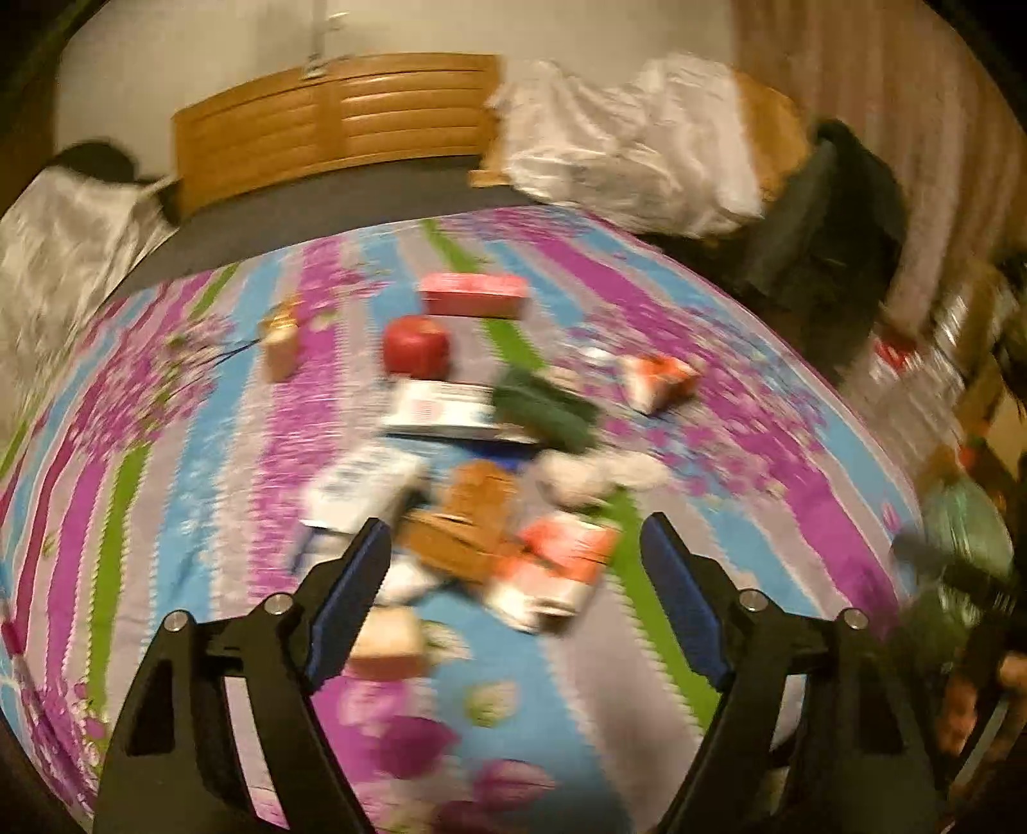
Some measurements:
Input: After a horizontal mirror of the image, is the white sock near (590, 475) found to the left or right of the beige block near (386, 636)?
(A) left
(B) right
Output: A
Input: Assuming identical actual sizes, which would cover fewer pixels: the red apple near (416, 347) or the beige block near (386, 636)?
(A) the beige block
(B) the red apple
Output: B
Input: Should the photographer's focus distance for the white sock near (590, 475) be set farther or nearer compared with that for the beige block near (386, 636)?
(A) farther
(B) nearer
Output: A
